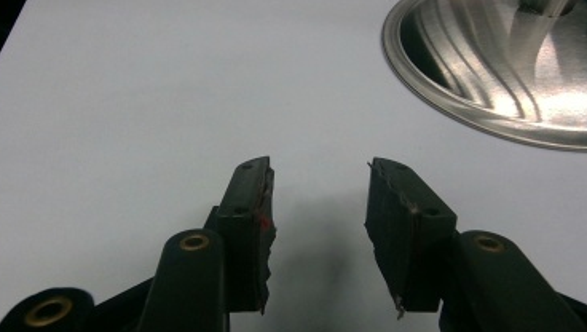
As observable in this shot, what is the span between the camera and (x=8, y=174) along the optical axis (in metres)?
0.151

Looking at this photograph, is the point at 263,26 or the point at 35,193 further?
the point at 263,26

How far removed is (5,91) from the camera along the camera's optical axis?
189 millimetres

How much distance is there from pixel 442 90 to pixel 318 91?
0.190ft

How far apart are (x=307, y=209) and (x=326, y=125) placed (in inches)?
1.77

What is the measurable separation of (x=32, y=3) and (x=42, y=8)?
0.55 inches

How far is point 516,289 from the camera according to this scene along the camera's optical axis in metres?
0.053

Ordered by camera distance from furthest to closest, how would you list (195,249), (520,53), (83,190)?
(520,53) → (83,190) → (195,249)

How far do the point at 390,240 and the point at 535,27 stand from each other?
0.148 m

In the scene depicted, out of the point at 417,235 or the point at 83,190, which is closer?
the point at 417,235

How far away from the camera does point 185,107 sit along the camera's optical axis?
0.564 ft

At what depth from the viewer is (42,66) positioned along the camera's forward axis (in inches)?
7.94

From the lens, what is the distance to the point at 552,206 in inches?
4.95

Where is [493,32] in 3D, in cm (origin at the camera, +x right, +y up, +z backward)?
(10.5, 7.0, -18.4)

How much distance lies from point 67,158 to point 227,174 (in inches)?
3.01

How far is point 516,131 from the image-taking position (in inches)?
5.75

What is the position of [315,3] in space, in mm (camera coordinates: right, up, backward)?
(14, 103, -224)

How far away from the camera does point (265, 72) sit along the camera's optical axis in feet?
0.605

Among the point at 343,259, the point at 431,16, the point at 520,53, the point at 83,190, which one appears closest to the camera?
the point at 343,259

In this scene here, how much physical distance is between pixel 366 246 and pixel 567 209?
0.243ft

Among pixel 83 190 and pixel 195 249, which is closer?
pixel 195 249

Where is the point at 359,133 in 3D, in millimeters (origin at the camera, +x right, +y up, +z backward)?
(29, 14, -154)

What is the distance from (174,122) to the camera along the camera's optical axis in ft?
0.544
